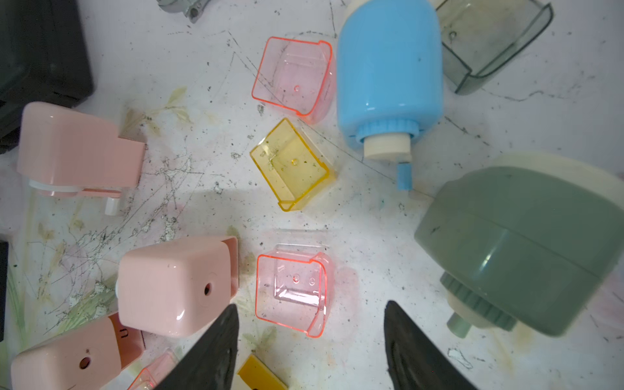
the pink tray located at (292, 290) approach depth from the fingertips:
8 cm
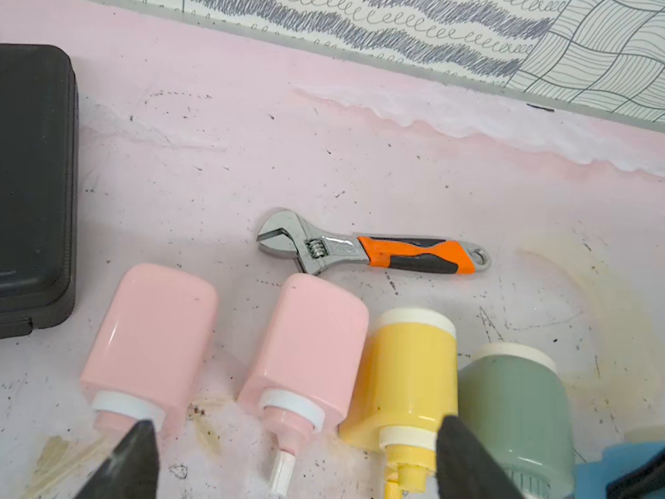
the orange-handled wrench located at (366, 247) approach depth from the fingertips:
25 cm
